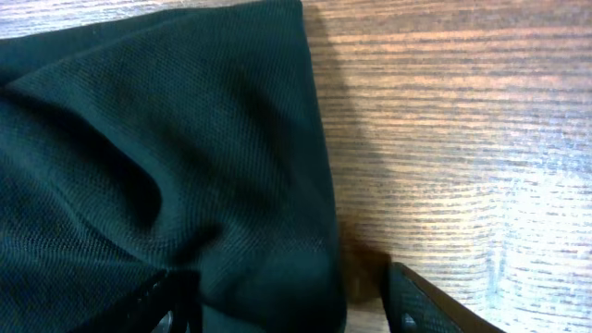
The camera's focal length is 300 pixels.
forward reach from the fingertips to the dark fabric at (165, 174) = 0.9 cm
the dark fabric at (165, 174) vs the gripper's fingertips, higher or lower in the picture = Higher
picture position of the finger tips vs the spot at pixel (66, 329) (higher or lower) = Higher
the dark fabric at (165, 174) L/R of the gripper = Left
